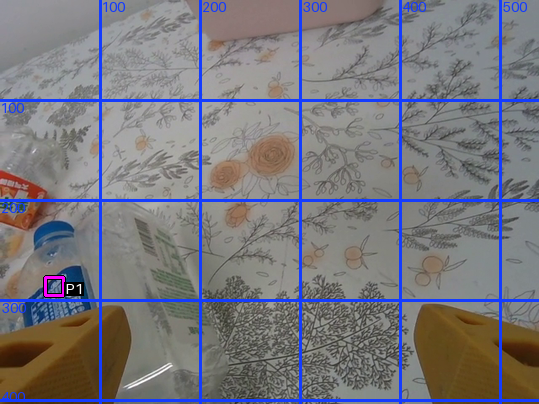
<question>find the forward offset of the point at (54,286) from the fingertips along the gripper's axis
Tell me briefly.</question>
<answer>9.7 centimeters forward.</answer>
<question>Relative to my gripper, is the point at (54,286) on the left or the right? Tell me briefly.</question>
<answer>Should be left.</answer>
